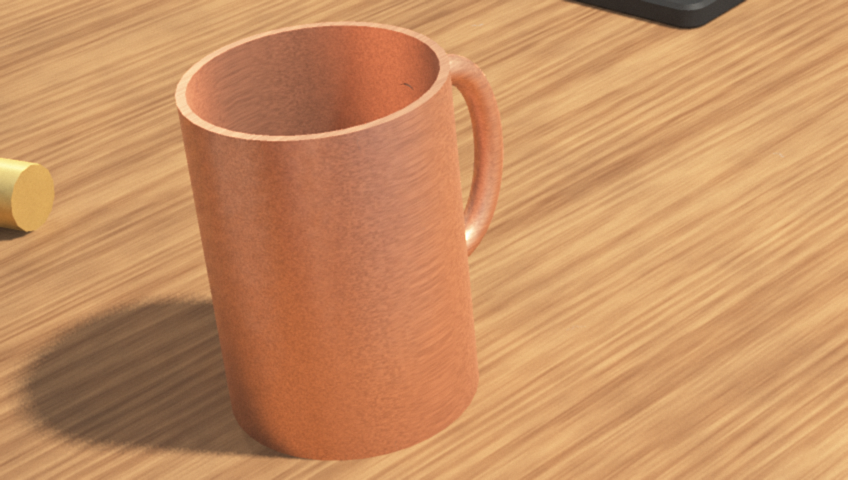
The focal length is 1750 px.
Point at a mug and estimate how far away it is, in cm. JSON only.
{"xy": [341, 231], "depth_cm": 50.4}
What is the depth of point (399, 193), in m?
0.506
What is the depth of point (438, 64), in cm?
52.9
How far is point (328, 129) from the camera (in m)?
0.576
